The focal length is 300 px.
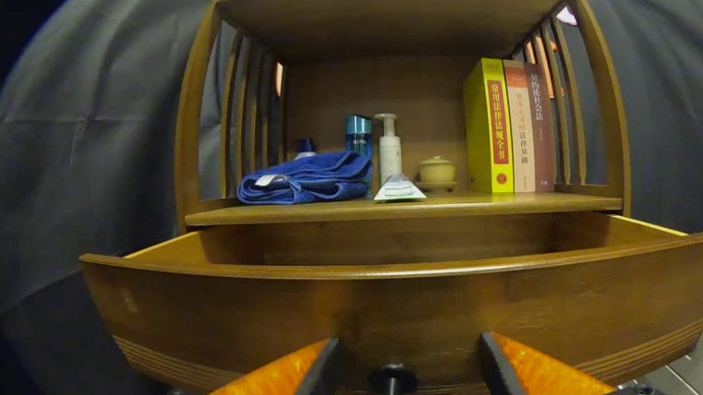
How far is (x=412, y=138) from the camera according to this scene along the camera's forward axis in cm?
64.2

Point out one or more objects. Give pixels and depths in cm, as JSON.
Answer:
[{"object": "wooden top shelf", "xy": [394, 0], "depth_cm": 40.0}, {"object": "wooden drawer", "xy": [405, 300], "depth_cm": 13.5}, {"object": "folded blue cloth", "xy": [306, 179], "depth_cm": 41.4}, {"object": "white pump bottle", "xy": [389, 144], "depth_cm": 60.3}, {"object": "little lidded jar", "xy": [438, 172], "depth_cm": 55.3}, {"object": "small sachet", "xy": [398, 190], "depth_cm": 35.7}]

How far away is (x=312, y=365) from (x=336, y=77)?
68.4 cm

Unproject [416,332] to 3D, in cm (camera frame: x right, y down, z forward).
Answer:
(3.0, 7.8, 13.6)

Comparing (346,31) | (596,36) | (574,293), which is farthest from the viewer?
(346,31)

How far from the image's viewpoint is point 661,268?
108 mm

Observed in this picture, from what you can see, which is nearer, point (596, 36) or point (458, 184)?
point (596, 36)

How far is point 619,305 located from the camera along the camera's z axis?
0.379ft

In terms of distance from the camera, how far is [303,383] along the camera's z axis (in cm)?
9.6

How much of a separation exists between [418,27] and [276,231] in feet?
1.634

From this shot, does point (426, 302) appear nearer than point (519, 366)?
No

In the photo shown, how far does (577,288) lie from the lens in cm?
12.0

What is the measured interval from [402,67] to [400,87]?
5.8 cm

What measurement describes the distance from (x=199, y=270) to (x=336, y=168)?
322mm

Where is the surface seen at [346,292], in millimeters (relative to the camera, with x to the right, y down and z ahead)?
(-3, 52, 140)

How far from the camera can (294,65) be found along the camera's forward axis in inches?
26.66

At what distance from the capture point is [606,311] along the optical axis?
0.385 ft

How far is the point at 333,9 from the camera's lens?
1.417 ft
